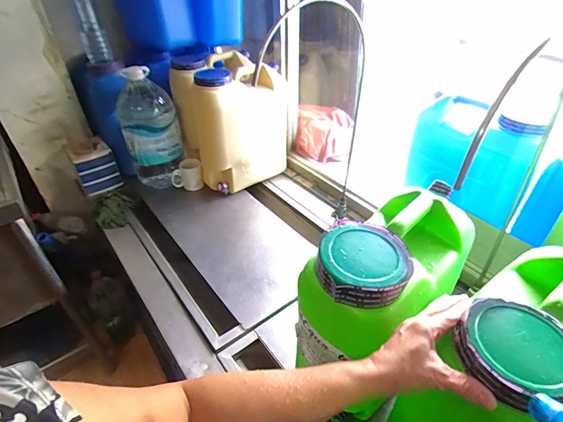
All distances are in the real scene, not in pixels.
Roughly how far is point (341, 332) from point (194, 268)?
0.712 metres

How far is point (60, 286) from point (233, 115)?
80.6cm

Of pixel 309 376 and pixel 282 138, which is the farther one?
pixel 282 138

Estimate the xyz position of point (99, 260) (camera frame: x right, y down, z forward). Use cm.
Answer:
(-76.2, 20.6, 145.3)

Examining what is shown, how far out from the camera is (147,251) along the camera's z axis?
1123 mm

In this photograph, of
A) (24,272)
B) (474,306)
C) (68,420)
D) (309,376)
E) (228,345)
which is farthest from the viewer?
(24,272)

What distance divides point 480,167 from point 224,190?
0.861 meters

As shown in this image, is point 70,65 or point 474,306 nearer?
point 474,306

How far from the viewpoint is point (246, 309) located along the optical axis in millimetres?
917

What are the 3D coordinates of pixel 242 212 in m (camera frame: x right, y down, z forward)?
(-0.139, 0.007, 1.251)

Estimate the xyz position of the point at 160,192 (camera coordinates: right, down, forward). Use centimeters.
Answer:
(-49.2, -7.6, 141.3)

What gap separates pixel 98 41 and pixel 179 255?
0.739 m

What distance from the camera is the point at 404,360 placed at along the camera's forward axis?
0.366 metres

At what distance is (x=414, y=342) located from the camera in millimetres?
375

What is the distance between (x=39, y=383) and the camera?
21.7 cm

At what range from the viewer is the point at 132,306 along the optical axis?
1532mm

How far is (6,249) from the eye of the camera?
37.45 inches

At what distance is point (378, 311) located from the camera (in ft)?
1.459

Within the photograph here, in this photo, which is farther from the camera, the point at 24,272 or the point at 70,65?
the point at 70,65

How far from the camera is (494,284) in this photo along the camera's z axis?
1.854 feet

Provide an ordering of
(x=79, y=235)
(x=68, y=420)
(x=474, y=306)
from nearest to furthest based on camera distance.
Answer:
(x=68, y=420) → (x=474, y=306) → (x=79, y=235)

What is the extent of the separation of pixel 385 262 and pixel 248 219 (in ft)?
2.630

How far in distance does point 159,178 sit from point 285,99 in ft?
1.973
